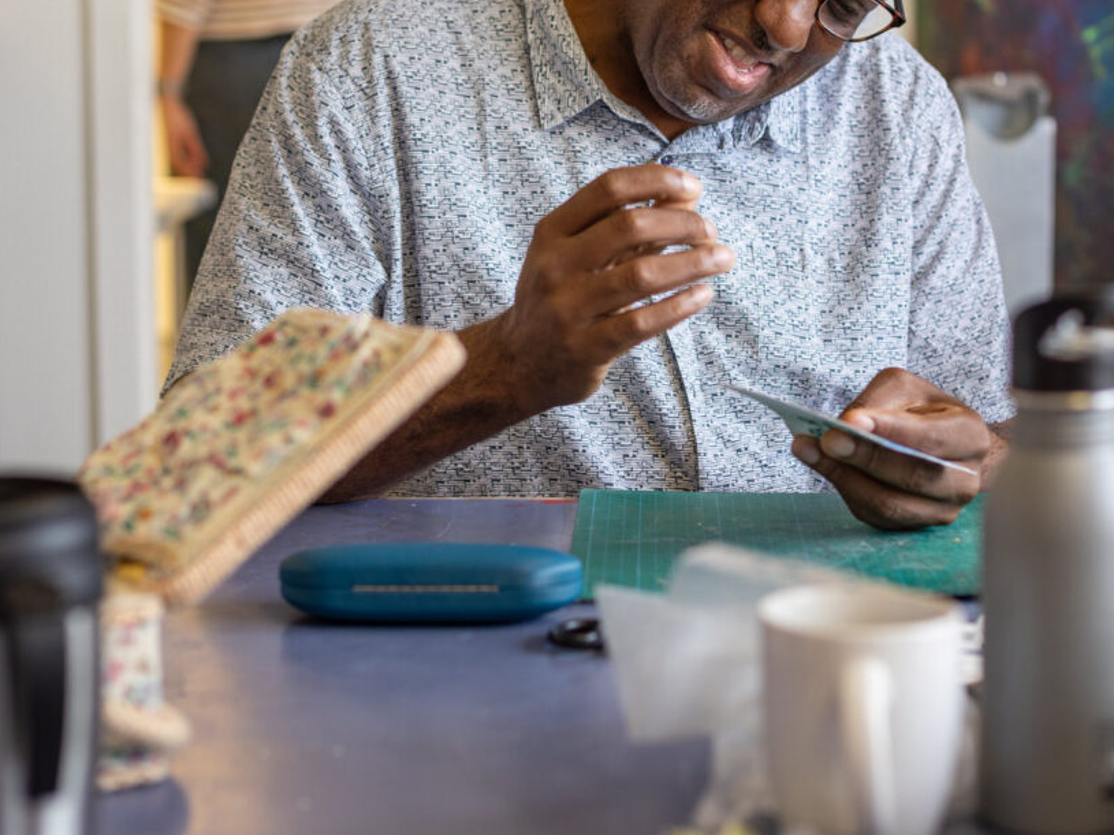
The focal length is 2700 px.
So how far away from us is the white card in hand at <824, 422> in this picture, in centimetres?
140.2 centimetres
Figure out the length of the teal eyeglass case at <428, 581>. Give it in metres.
0.144 metres
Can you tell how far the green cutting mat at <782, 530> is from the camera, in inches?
58.5 inches
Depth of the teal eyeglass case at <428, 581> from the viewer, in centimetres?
131.1 centimetres
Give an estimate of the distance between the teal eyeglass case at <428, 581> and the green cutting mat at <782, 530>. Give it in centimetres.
25.3 centimetres
